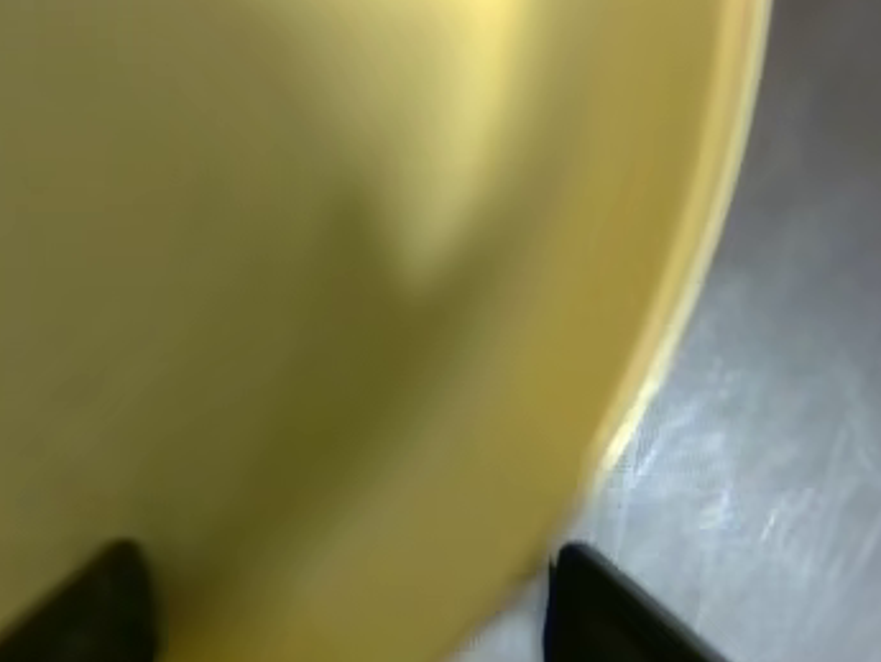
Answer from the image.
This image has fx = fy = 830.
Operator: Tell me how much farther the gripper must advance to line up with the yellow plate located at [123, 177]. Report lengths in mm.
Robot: Estimated 15 mm.
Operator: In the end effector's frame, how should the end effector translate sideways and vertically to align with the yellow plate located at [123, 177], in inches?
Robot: Move 0.9 in to the left and 1.7 in up.
